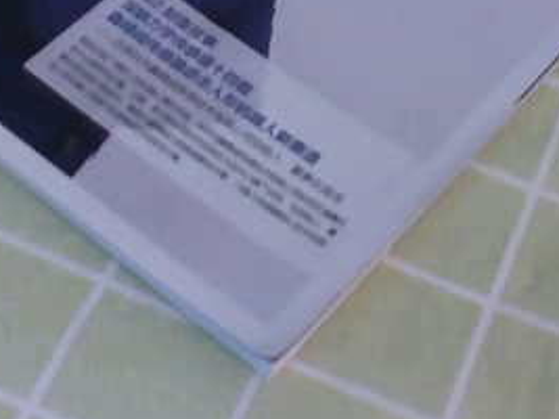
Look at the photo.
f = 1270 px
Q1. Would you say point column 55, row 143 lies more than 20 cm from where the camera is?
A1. yes

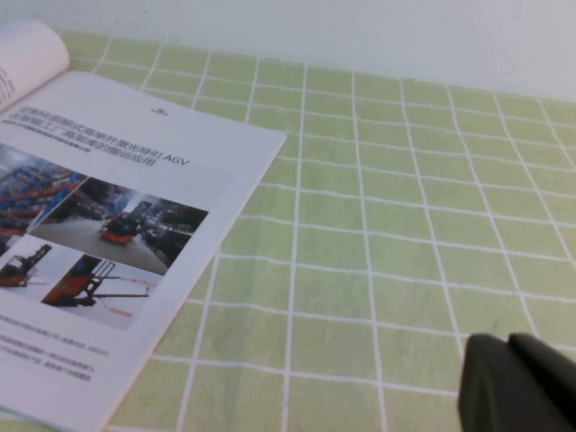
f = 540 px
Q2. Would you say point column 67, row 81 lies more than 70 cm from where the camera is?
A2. no

